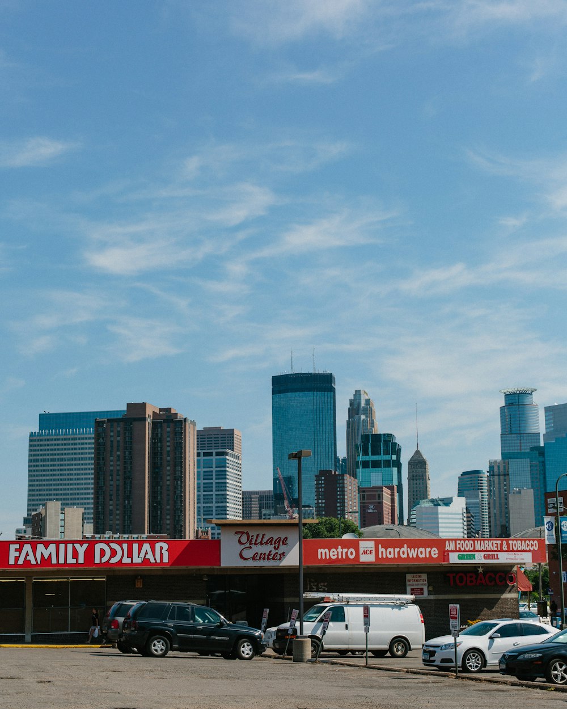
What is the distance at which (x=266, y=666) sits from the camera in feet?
89.6

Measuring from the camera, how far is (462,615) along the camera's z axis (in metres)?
41.9

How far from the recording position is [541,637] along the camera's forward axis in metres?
27.4

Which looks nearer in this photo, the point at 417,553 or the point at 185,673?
the point at 185,673

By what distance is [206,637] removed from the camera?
29828 mm

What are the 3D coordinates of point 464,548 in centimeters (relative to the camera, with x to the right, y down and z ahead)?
(803, 861, 4166)

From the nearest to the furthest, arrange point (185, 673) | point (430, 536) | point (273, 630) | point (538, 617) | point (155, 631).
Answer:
point (185, 673) → point (155, 631) → point (273, 630) → point (538, 617) → point (430, 536)

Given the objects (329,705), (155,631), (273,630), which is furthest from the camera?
(273,630)

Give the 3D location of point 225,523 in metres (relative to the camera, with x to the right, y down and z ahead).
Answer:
(-2.46, 7.22, 40.09)

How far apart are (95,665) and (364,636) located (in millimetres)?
11167

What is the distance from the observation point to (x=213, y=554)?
40406mm

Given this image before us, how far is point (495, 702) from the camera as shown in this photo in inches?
713

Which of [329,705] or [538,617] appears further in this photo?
[538,617]

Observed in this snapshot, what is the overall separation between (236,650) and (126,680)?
31.6 feet

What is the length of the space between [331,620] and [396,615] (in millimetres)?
2491

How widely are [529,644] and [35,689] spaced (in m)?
14.8

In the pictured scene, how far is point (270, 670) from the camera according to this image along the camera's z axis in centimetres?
2584

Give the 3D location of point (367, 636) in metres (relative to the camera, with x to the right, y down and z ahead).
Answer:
(2.84, 9.52, 31.61)

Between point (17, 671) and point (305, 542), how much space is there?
63.8 ft

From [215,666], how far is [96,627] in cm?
1431

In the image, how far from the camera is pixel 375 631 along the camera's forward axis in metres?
33.2

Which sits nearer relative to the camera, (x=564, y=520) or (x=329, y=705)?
(x=329, y=705)

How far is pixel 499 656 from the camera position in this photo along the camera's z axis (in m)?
26.6
